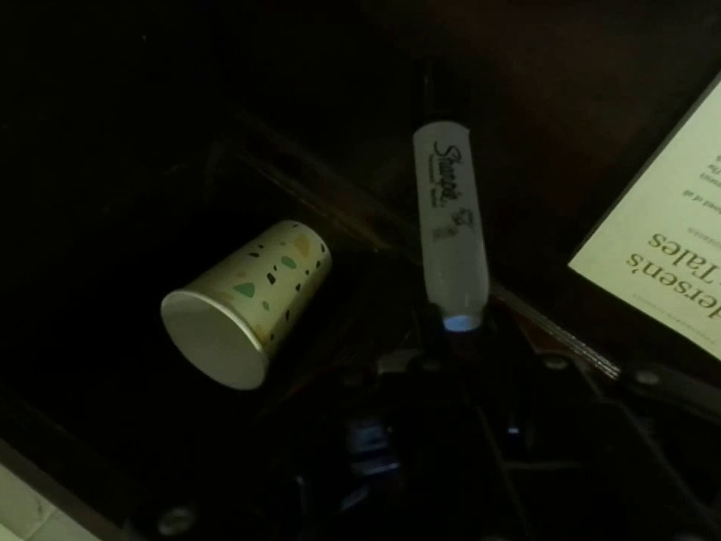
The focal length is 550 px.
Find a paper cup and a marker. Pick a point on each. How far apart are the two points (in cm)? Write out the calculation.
Paper cup: pixel (250, 300), depth ≈ 35.3 cm
Marker: pixel (450, 226), depth ≈ 17.2 cm
Offset across the image ≈ 10.5 cm
Depth offset = 35.3 - 17.2 = 18.1 cm
Total distance = √(offset across the image² + depth offset²) = √(10.5² + 18.1²) = 20.9 cm
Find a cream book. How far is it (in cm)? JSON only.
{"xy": [716, 226], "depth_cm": 26.9}
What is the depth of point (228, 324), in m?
0.345
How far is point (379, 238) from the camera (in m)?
0.401
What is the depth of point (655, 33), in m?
0.246
